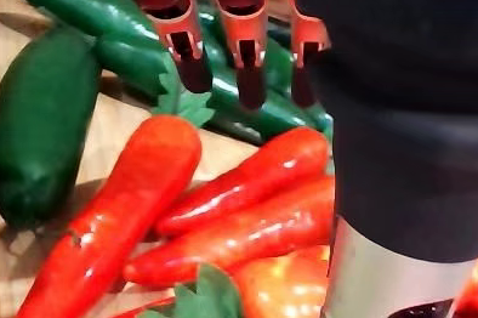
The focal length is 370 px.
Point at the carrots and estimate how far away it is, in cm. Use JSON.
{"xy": [109, 230], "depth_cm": 17.5}
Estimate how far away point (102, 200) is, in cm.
18.3
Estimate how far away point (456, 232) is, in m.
0.063
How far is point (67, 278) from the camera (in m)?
0.157
